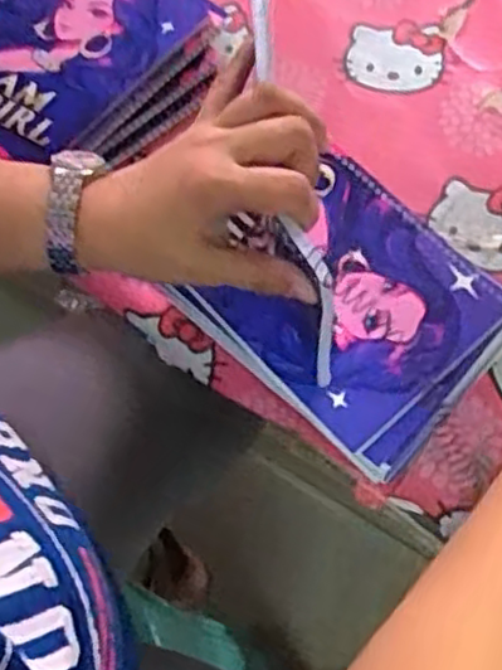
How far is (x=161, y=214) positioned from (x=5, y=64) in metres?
0.32

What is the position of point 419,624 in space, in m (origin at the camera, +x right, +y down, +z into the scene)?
(0.073, 0.125, 0.369)

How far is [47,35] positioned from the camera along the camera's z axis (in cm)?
66.3

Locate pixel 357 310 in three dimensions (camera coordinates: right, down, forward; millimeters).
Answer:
(69, -16, 543)

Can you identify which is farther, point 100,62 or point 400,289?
point 100,62

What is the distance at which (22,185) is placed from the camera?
0.44 metres

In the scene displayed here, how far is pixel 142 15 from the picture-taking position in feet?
2.19

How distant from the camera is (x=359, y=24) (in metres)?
0.70

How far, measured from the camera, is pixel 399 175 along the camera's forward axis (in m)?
0.65

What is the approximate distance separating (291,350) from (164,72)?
0.859ft

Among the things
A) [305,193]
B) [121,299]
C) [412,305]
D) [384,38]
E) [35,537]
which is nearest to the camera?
[35,537]

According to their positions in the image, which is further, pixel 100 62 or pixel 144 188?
pixel 100 62

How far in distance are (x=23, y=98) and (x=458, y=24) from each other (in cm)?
35.9

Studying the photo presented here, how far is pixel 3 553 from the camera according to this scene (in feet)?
0.98

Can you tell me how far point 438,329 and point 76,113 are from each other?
1.032ft

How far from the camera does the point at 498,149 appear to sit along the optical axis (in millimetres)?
660

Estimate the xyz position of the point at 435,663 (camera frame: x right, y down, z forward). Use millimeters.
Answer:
(77, 137, 355)

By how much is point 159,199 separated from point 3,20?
1.125 ft

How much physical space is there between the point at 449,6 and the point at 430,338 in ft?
1.07

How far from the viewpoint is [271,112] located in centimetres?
41.5

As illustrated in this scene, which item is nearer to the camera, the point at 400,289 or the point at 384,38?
the point at 400,289

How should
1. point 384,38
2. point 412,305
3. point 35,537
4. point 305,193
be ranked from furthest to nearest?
point 384,38 → point 412,305 → point 305,193 → point 35,537

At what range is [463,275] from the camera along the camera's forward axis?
1.812 feet
